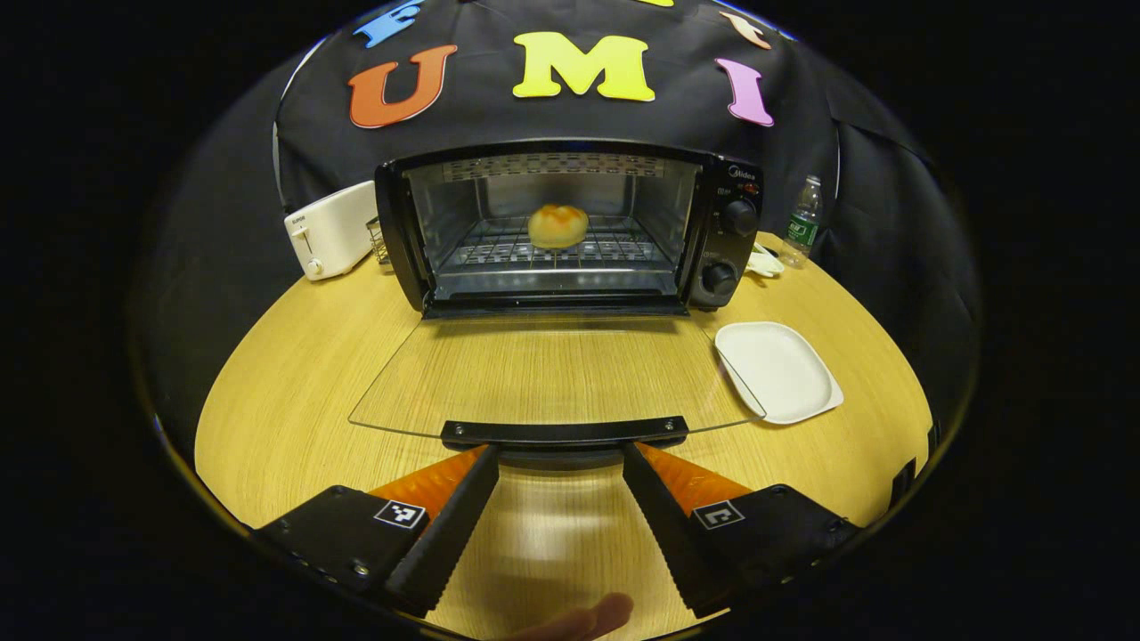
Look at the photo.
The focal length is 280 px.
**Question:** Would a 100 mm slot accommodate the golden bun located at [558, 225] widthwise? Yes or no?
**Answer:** yes

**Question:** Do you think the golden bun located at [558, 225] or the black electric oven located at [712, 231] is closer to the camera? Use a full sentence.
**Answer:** From the camera's viewpoint, the closer of the golden bun located at [558, 225] and the black electric oven located at [712, 231] is the black electric oven.

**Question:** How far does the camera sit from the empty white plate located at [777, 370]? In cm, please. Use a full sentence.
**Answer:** Measured from the camera, the empty white plate located at [777, 370] is 20.9 cm away.

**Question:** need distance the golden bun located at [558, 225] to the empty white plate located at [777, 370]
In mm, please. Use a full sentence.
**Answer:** From the golden bun located at [558, 225] to the empty white plate located at [777, 370] it is 268 mm.

